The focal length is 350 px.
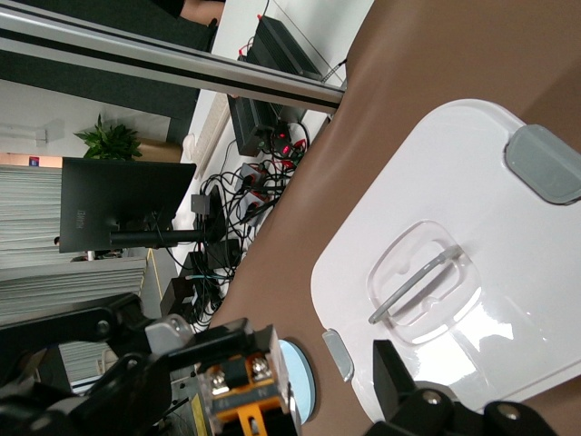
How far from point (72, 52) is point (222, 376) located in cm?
42.1

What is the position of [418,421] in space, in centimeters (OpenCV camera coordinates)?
(3.4, 5.4, 9.3)

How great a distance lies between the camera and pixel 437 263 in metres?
0.300

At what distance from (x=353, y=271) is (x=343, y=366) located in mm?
117

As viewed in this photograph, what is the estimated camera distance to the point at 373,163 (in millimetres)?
593

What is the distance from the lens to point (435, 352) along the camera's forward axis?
0.334m

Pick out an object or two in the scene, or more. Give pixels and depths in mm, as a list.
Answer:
- switch [242,381]: 160 mm

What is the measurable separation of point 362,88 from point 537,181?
0.400 m

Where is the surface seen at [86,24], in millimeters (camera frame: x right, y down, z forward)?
(-244, -230, 412)

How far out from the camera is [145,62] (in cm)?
44.1

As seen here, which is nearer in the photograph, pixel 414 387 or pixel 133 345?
pixel 414 387

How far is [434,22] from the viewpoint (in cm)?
49.6

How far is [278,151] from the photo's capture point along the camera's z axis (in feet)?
2.671

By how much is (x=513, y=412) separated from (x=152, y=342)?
0.166 meters

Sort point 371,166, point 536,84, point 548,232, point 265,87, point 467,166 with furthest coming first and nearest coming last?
1. point 371,166
2. point 265,87
3. point 536,84
4. point 467,166
5. point 548,232

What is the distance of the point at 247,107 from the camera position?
2.838 feet

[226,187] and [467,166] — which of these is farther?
[226,187]

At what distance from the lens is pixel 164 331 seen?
19.0 cm
